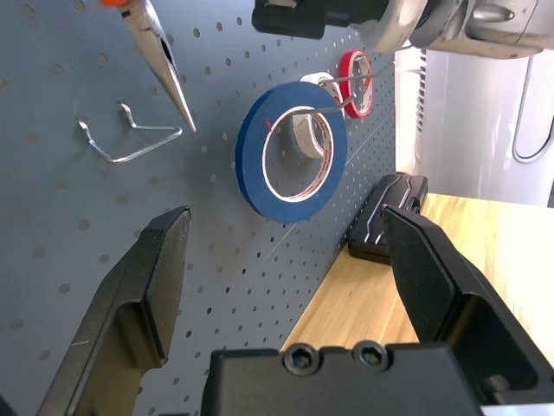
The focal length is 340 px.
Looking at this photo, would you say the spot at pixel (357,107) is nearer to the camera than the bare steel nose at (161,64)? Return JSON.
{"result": false}

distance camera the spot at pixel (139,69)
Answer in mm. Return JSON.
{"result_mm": 187}

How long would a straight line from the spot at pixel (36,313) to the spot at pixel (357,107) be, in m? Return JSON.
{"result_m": 0.412}

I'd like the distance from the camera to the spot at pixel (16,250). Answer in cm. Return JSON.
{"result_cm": 14.9}

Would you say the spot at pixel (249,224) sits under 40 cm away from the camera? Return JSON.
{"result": true}

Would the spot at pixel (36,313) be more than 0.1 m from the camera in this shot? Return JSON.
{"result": true}

